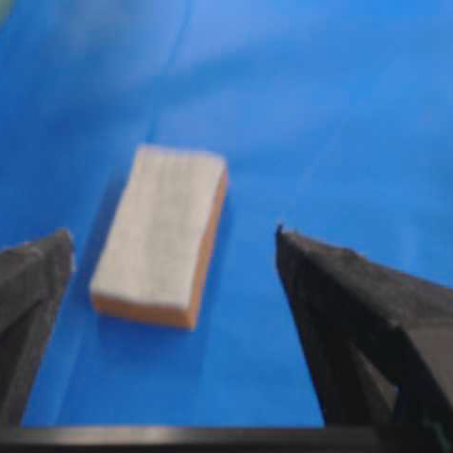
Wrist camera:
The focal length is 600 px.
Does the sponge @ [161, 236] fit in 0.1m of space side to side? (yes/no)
Yes
